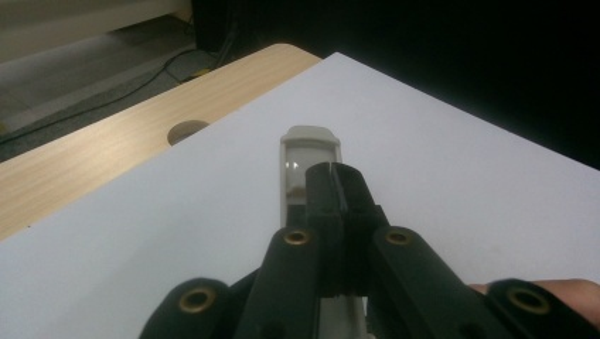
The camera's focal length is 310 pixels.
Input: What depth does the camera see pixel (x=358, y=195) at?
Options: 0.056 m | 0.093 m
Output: 0.093 m
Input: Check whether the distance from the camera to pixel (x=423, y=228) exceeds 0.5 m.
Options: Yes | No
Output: No
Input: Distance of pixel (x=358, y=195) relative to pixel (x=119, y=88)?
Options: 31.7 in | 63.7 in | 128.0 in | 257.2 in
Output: 63.7 in
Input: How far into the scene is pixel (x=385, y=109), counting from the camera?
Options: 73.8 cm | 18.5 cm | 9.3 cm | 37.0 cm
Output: 37.0 cm
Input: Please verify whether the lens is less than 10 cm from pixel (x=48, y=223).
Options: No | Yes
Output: No
